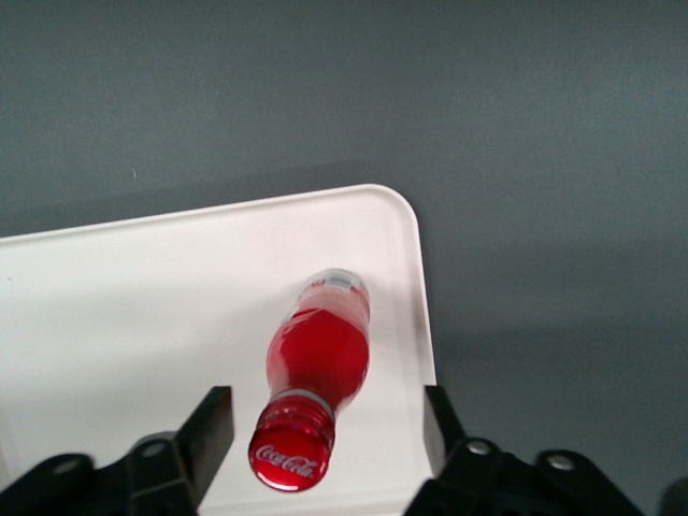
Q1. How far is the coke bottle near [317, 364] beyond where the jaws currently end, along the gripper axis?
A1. 1.9 centimeters

